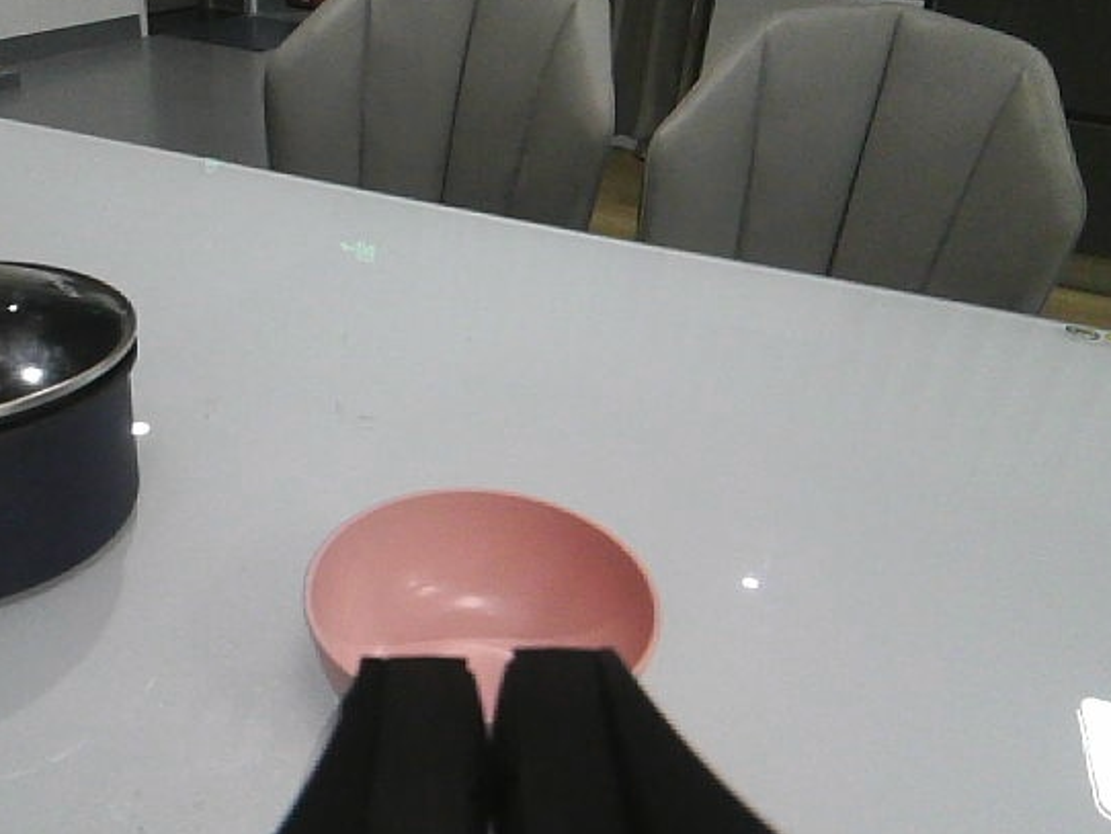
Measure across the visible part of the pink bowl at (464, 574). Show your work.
Real size: about 13.4 cm
Edges: (306, 603), (654, 603)
Apparent size = 654 - 306 = 348 px
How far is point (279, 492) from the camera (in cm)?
52.9
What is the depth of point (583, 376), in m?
0.67
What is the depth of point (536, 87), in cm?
130.4
